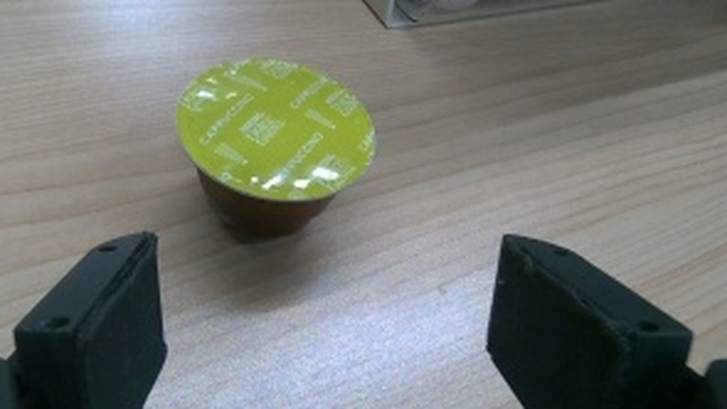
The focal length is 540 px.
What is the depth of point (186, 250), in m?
0.159
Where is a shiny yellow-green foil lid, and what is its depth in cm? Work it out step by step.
Location: (274, 144)
Edges: (178, 130), (373, 130)
Apparent size = 373 - 178 = 195 px
Real size ≈ 5.2 cm
Depth = focal length · real size / apparent size = 540 · 5.2 / 195 = 14.4 cm
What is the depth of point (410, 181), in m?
0.189
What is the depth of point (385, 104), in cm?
20.9
